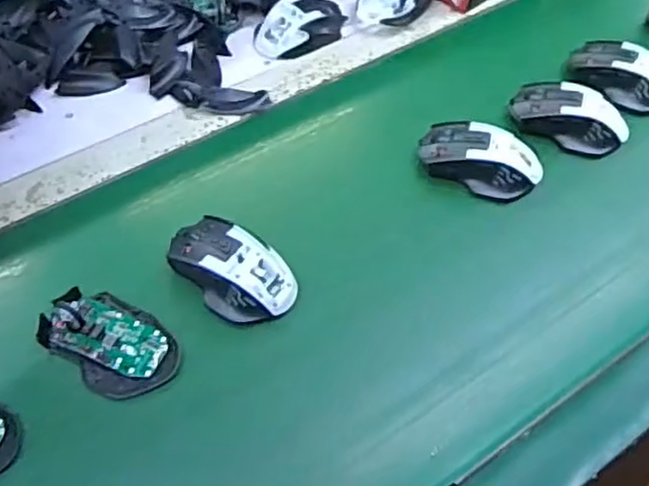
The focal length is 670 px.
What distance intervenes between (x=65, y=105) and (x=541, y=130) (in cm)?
49.6

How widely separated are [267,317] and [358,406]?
0.110 meters

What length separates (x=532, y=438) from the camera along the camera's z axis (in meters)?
0.521

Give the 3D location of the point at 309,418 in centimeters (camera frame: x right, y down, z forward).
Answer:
(-1.3, 14.8, 56.2)

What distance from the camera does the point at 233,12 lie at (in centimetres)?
77.7

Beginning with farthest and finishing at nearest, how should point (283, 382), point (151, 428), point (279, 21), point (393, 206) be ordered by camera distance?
point (279, 21) > point (393, 206) > point (283, 382) > point (151, 428)

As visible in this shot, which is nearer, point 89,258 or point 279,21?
point 89,258

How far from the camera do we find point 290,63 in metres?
0.756

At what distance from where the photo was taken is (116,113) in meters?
0.677

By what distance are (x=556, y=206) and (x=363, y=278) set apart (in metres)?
0.230

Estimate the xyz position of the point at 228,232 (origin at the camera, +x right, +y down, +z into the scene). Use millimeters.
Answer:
(-82, -9, 563)

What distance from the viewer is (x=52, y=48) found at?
2.315ft

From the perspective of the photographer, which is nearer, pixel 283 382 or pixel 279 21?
pixel 283 382

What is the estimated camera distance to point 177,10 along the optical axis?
30.09 inches

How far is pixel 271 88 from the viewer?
71.9 cm

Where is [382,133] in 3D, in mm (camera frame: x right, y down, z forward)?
(59, -115, 709)

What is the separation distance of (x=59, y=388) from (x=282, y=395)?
18.0 centimetres

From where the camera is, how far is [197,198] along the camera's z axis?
25.06 inches

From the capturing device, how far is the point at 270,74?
0.738 meters

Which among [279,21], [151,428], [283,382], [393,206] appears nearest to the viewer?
[151,428]

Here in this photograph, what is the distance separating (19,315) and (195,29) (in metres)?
0.392

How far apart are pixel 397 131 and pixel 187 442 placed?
1.249 feet

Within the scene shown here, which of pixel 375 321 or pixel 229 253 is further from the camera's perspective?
pixel 375 321
